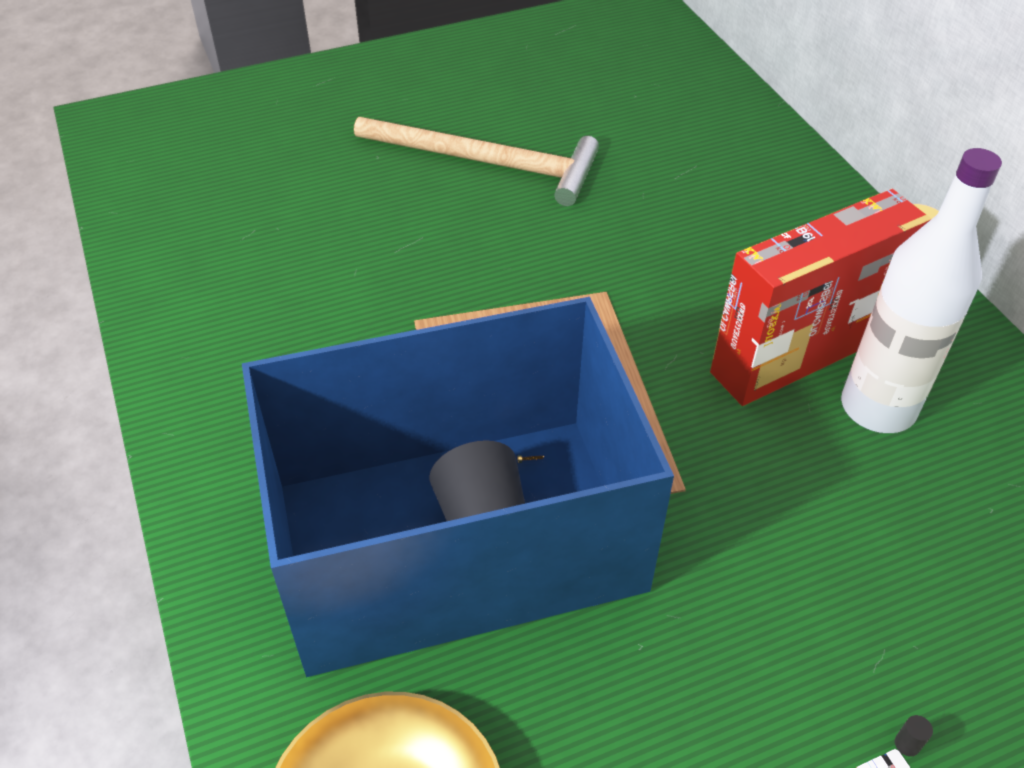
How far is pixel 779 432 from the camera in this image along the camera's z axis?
1025 millimetres

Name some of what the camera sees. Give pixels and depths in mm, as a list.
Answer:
- bottle (921, 305): 899 mm
- hammer (491, 153): 1290 mm

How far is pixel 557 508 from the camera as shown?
765 millimetres

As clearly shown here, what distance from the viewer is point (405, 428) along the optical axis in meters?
0.958

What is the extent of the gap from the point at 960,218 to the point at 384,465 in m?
0.552

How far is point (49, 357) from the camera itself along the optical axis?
1.964 meters

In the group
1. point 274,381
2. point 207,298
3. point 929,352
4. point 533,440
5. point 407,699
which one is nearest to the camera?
point 407,699

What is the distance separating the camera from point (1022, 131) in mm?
1038

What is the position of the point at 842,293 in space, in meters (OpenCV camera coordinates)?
(0.317, -0.087, 0.995)

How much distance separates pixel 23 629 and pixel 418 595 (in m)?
1.060

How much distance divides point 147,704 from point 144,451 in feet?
2.195

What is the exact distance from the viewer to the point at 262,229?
122.4 centimetres

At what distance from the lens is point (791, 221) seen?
4.062 ft

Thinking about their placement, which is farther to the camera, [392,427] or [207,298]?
[207,298]

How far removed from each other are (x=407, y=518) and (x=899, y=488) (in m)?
0.464

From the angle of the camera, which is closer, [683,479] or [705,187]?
[683,479]

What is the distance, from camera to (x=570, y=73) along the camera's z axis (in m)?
1.447

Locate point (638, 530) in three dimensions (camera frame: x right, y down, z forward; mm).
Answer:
(100, 116, 821)
